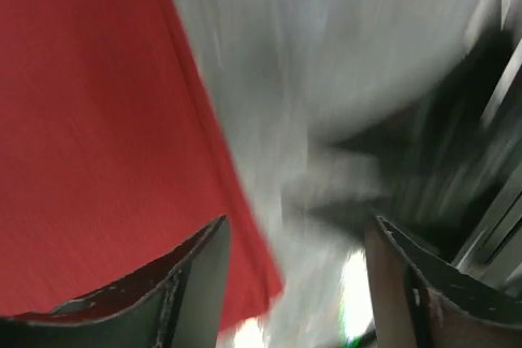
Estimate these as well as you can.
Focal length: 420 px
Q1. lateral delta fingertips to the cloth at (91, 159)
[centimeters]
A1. 10.0 cm to the left

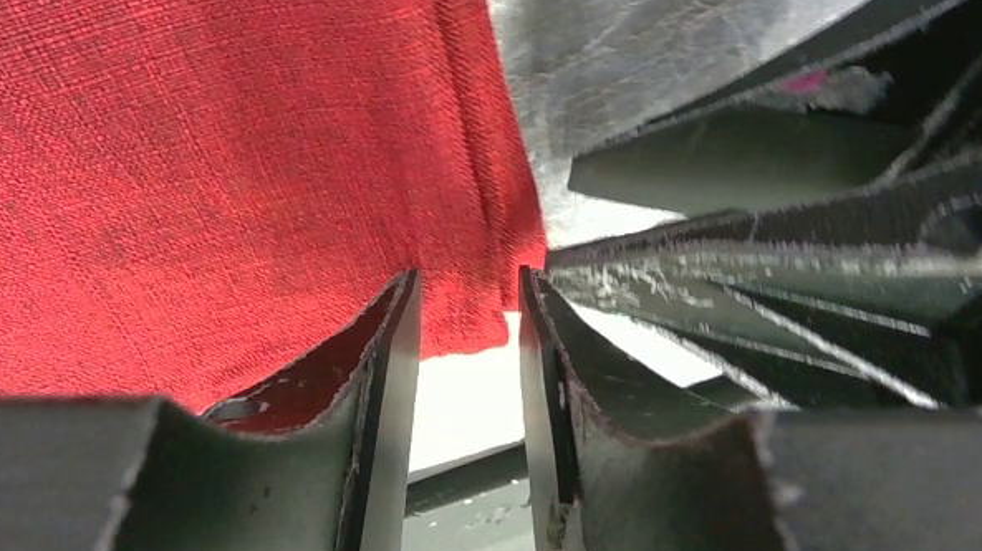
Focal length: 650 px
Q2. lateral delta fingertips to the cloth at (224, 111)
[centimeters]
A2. 4.9 cm to the left

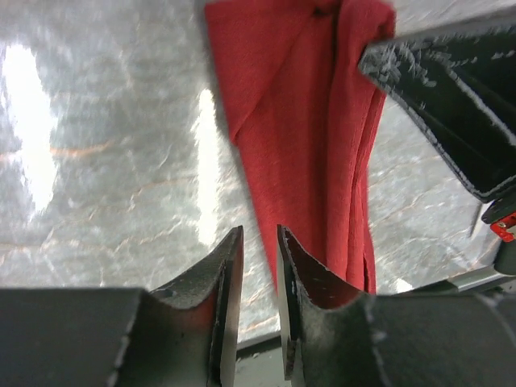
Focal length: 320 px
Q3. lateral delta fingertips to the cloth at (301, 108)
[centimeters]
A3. 2.8 cm to the right

